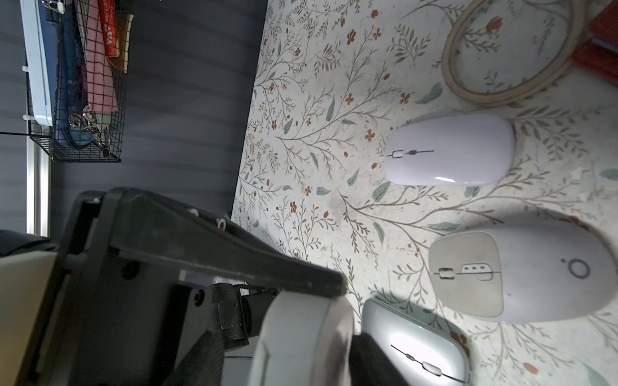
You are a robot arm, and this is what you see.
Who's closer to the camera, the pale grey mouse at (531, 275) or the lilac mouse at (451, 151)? Of the pale grey mouse at (531, 275) and the lilac mouse at (451, 151), the camera is closer to the pale grey mouse.
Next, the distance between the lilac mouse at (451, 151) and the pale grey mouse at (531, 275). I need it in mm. Measured point to point, the lilac mouse at (451, 151) and the pale grey mouse at (531, 275) are 100 millimeters apart.
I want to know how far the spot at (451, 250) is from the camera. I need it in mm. As far as I can tell, the spot at (451, 250) is 230 millimeters from the camera.
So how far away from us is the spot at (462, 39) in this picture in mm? The depth of the spot at (462, 39) is 254 millimeters.
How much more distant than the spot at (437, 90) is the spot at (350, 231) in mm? Subtracting the depth of the spot at (437, 90) from that of the spot at (350, 231) gives 80 millimeters.
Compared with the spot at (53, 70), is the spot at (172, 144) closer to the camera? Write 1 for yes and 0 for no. 0
